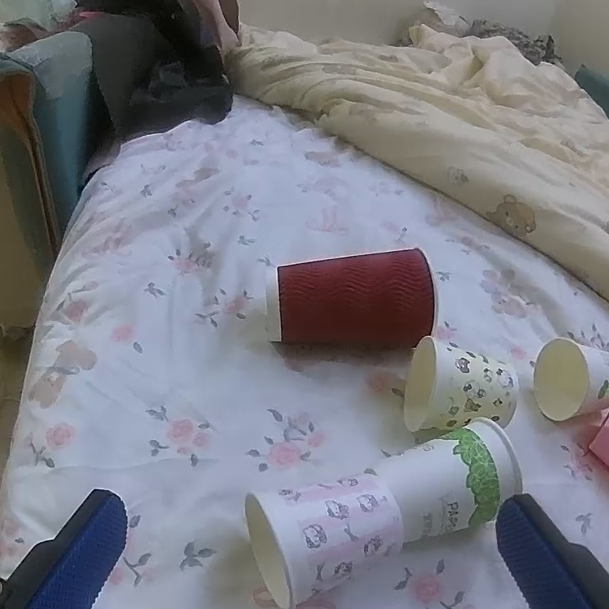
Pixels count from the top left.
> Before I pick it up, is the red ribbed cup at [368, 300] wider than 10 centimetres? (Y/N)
N
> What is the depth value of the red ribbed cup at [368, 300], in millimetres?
321 millimetres from the camera.
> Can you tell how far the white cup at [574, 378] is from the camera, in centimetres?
Depth: 31.5 centimetres.
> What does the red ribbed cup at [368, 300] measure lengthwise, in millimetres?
Approximately 124 millimetres.
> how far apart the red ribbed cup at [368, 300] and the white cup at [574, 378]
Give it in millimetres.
Just about 184 millimetres.
